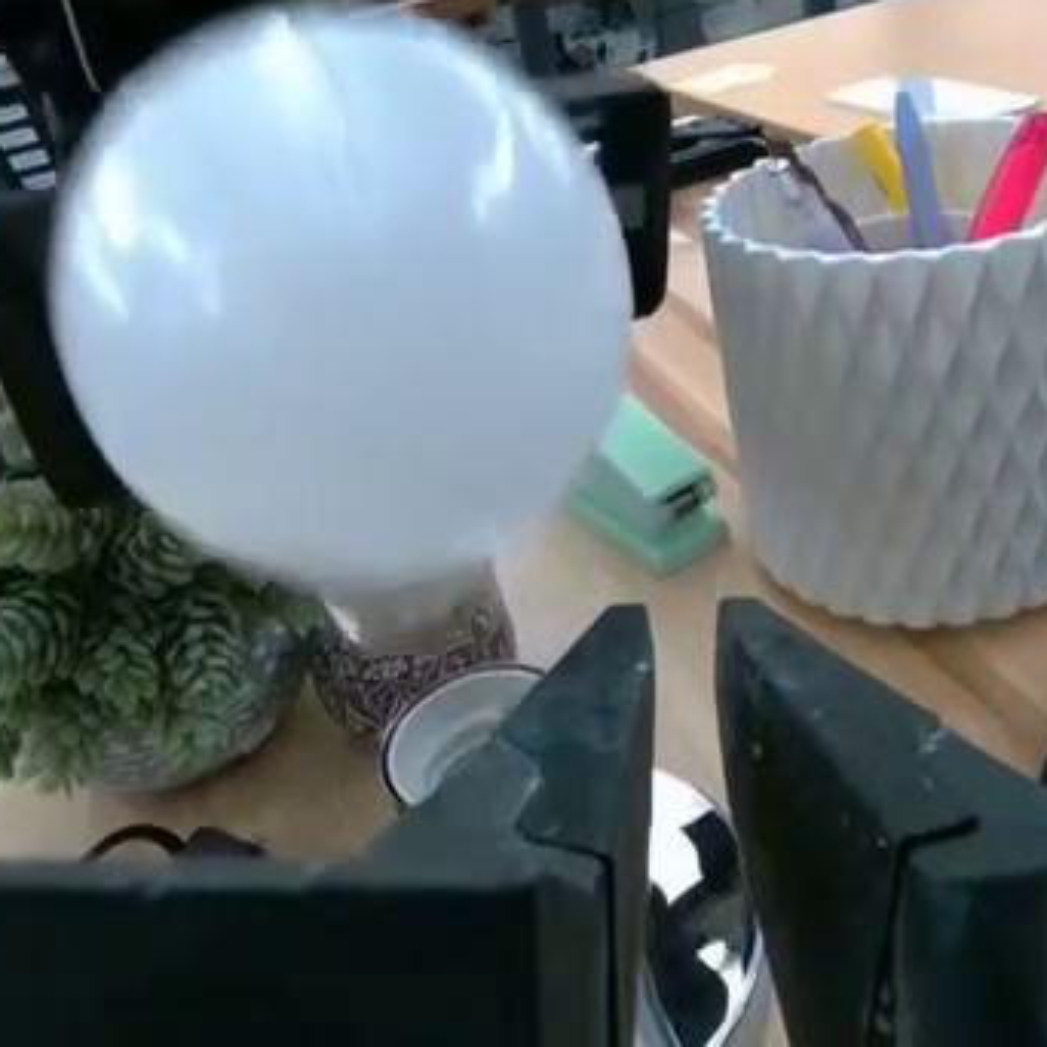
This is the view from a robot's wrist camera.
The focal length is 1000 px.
the white lightbulb at pixel (344, 298) real width: 57 mm.
estimated depth of the white lightbulb at pixel (344, 298): 94 mm.
